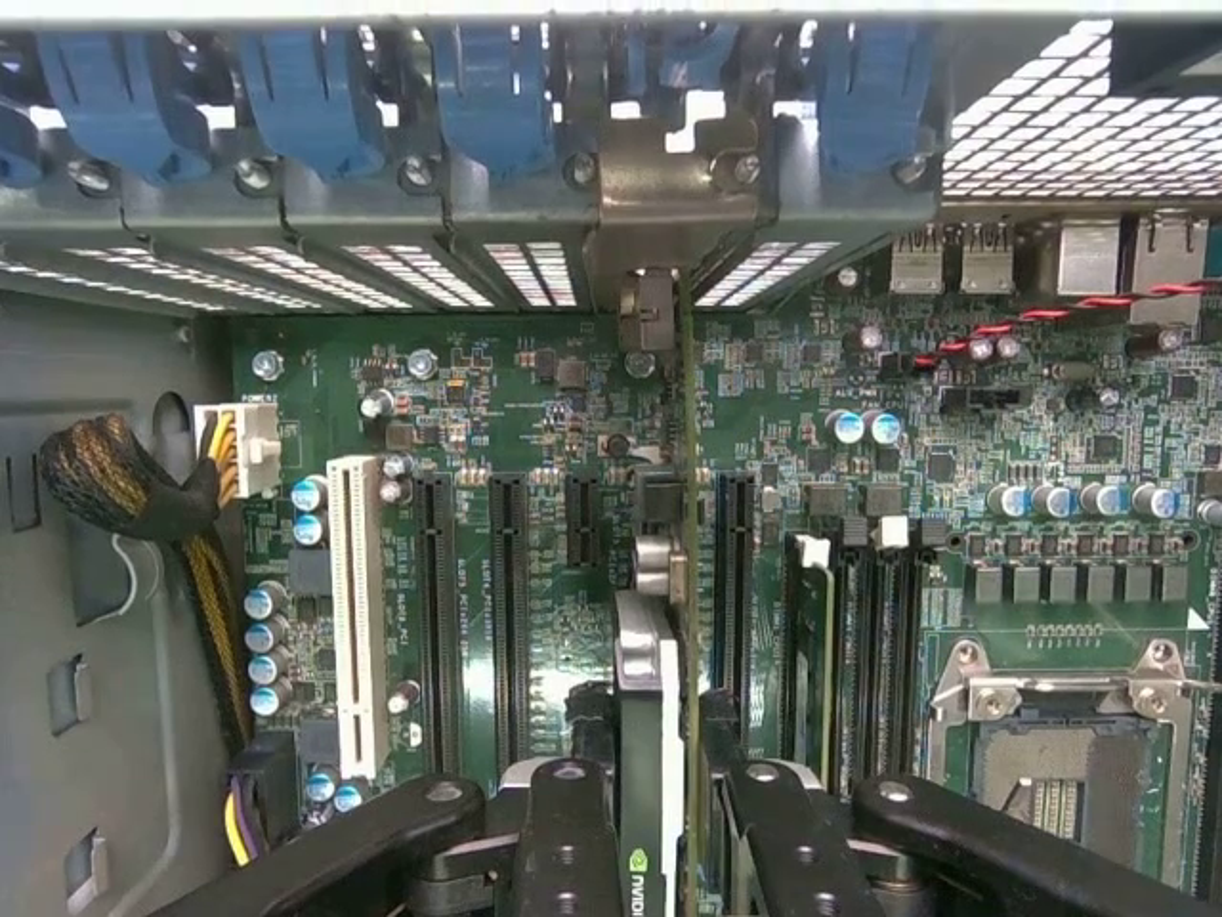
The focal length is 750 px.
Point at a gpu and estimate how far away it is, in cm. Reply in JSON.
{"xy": [648, 660], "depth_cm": 13.3}
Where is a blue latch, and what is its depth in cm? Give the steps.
Pixel: (308, 98)
Opposite edges: (254, 118), (366, 88)
Apparent size = √((366 - 254)² + (118 - 88)²) = 116 px
Actual size ≈ 1.2 cm
Depth = focal length × actual size / apparent size = 750 × 1.2 / 116 = 7.8 cm
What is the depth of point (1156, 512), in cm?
20.0
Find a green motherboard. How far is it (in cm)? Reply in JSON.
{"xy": [518, 383], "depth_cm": 20.3}
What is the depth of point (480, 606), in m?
0.21
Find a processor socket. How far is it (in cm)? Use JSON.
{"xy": [1060, 747], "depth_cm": 21.2}
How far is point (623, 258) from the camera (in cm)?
11.5
